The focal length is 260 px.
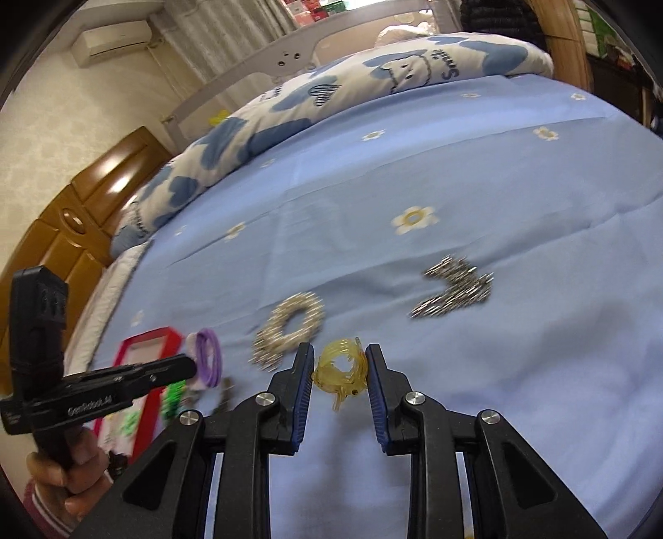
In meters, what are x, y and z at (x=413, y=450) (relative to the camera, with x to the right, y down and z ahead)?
(0.023, 0.051, 0.064)

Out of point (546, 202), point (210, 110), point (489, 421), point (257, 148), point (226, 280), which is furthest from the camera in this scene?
point (210, 110)

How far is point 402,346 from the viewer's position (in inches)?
7.28

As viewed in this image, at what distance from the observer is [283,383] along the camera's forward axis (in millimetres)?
93

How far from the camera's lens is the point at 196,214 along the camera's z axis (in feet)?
2.209

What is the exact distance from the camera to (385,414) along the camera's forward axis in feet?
0.243

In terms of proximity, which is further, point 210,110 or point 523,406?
point 210,110

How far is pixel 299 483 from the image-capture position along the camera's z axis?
0.141 meters

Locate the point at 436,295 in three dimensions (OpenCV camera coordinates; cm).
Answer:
(8.1, 0.9, 20.0)

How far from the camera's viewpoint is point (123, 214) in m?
0.965

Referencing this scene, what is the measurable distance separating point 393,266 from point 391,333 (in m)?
0.070

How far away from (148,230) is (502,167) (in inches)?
44.46

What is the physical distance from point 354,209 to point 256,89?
140.8cm

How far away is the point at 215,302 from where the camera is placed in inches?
13.12

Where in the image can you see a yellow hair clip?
(340,366)

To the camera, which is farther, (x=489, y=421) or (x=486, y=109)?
(x=486, y=109)

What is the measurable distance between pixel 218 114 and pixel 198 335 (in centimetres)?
166.4

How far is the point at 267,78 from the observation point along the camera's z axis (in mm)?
1072
